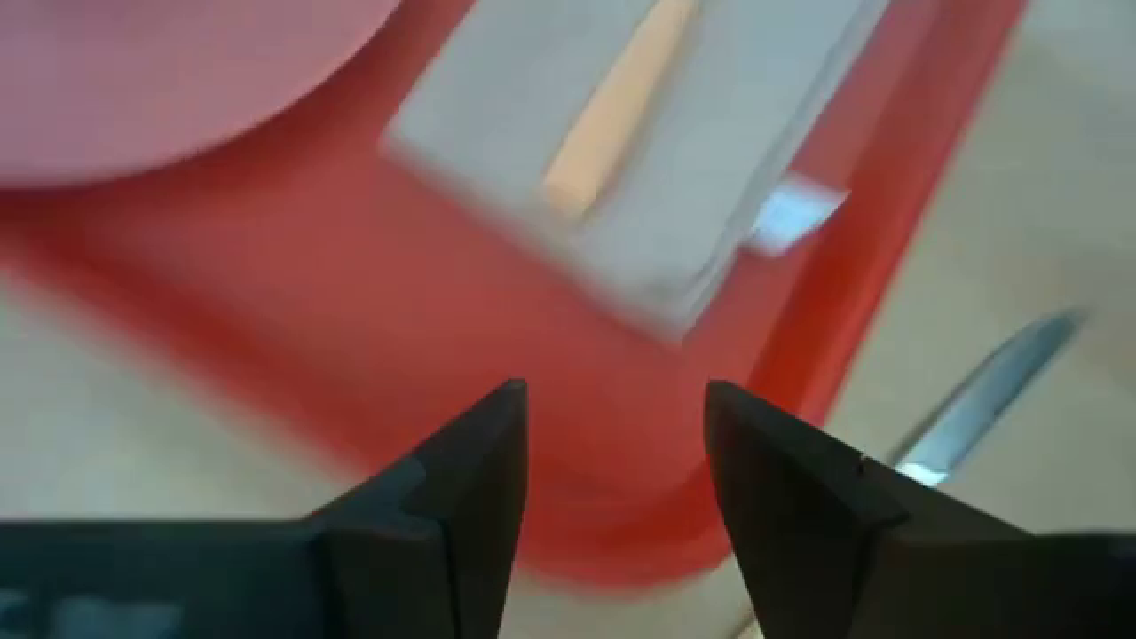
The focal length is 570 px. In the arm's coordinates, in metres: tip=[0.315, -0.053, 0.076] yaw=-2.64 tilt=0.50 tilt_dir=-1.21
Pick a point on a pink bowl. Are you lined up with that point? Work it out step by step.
Pink bowl: at (139, 78)
Spot straight below the gripper: (580, 405)
Offset right in the picture ~ -0.146 m
Offset up in the picture ~ 0.104 m
Picture right, in the arm's axes = (cos(yaw), sin(yaw)) = (cos(-2.64), sin(-2.64)) = (-0.877, -0.481)
Picture up, in the arm's axes = (-sin(yaw), cos(yaw)) = (0.481, -0.877)
Move = offset right * picture right + offset up * picture up = -0.146 * (-0.877, -0.481) + 0.104 * (0.481, -0.877) = (0.178, -0.021) m
Target = tip + move = (0.315, -0.053) + (0.178, -0.021) = (0.493, -0.074) m
Length of the move = sqrt(0.178**2 + (-0.021)**2) = 0.179 m
Lined up (within 0.02 m)? 0.179 >= 0.02, so no
